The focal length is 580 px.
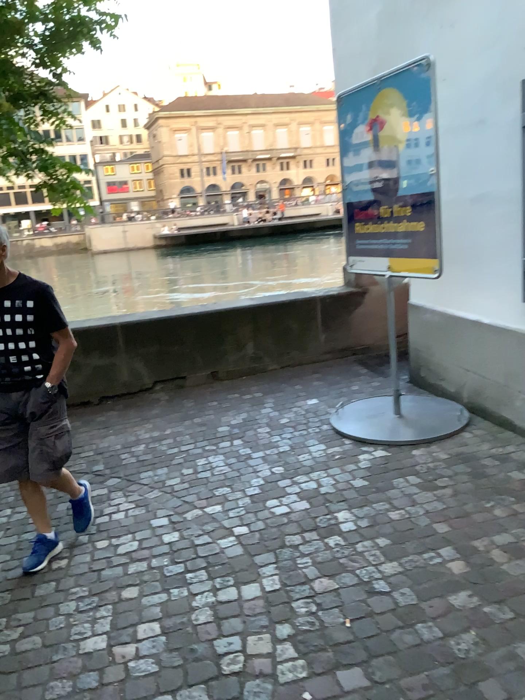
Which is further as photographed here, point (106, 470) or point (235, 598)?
point (106, 470)

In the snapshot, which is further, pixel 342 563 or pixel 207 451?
pixel 207 451

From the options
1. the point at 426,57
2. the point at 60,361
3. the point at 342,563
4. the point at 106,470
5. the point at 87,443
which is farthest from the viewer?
the point at 87,443

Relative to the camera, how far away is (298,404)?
15.4 feet

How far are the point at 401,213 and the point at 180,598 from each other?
2.60 metres

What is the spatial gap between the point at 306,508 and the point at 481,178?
2328mm

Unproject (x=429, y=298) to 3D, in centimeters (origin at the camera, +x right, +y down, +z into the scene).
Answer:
(130, -34, 452)

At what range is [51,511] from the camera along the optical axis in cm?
333

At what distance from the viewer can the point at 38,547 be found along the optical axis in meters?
2.78

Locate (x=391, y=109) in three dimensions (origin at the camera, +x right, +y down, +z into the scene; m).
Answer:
(0.81, -1.45, 3.64)

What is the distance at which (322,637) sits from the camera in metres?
2.06

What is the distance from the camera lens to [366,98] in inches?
154

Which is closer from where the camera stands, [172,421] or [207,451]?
[207,451]

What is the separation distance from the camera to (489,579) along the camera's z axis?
228 cm

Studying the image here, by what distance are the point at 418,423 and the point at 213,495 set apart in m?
1.49

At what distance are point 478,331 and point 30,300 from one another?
9.26 ft

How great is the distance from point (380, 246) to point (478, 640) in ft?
8.61

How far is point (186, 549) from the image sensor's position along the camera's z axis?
275 centimetres

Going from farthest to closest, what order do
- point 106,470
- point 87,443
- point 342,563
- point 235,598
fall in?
point 87,443, point 106,470, point 342,563, point 235,598

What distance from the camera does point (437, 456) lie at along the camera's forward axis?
345 cm

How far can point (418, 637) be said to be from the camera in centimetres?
201

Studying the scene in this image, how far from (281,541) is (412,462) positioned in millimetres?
1077

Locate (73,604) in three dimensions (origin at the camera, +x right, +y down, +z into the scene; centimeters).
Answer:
(-77, 108, 241)
